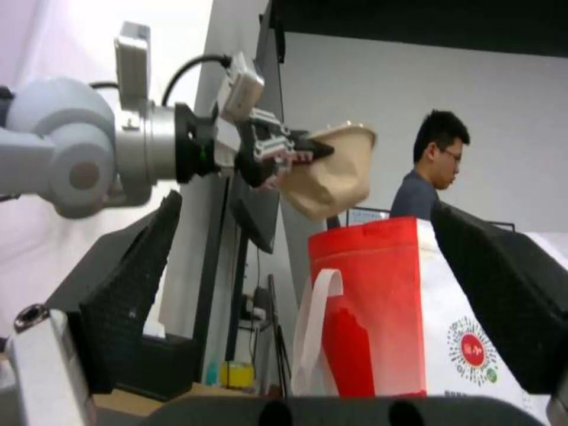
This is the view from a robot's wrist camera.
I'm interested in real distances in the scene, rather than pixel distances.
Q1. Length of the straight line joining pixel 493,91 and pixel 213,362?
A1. approx. 10.9 ft

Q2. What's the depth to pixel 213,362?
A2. approx. 4.0 ft

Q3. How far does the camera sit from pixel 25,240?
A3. approx. 3.1 ft

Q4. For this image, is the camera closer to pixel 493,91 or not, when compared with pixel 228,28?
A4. no

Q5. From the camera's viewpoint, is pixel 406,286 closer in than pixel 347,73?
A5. yes

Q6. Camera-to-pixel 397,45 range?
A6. approx. 10.5 ft

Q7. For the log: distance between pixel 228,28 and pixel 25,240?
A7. approx. 3.1 ft

